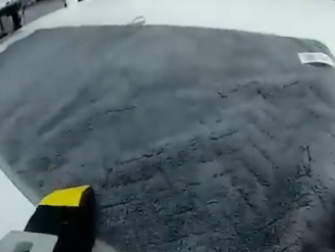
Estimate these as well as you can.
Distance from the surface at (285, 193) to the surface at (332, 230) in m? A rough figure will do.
0.04

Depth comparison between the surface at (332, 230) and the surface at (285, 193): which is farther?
surface at (285, 193)

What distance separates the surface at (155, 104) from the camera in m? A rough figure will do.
0.19

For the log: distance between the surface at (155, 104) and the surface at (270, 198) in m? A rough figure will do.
0.12

